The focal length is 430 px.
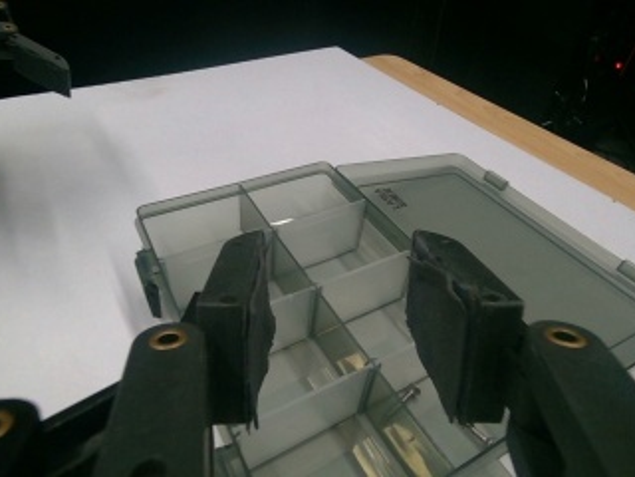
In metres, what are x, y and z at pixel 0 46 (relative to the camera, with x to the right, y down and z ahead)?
(-0.199, -0.121, 0.261)

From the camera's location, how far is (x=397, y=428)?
0.578 ft

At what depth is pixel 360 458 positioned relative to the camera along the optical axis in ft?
0.623

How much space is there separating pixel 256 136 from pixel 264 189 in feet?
0.458

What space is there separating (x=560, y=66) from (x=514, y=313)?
167.9 centimetres

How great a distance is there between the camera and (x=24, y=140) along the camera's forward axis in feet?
1.207

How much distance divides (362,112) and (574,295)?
270mm

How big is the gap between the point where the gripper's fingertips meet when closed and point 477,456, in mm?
97

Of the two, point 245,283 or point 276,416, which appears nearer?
point 245,283

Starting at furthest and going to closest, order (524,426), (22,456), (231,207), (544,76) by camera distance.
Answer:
(544,76) > (231,207) > (524,426) > (22,456)

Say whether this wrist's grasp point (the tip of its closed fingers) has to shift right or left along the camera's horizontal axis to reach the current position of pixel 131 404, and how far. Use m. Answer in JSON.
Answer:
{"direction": "left", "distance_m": 0.028}

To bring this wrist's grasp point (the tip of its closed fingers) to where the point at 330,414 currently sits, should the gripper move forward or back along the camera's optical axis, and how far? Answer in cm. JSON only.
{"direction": "forward", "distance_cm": 7.5}

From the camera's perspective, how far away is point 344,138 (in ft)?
1.340

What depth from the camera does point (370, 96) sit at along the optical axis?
48.2 centimetres

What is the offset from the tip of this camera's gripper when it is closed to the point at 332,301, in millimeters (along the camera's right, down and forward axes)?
(3, 24, 112)

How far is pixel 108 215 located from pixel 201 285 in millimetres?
117

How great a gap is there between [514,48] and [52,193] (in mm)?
1527

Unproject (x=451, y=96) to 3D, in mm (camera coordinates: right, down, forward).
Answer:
(167, -178, 546)

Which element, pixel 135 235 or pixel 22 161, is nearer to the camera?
pixel 135 235

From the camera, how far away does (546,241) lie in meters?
0.310

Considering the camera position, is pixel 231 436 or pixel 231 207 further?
pixel 231 207

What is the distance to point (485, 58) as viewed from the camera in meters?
1.461

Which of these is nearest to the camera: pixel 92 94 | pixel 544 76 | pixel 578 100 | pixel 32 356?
pixel 32 356

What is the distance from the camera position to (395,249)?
0.836 ft

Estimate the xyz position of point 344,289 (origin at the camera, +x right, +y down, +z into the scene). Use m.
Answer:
(0.014, 0.026, 0.223)

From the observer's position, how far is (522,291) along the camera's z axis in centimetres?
27.3
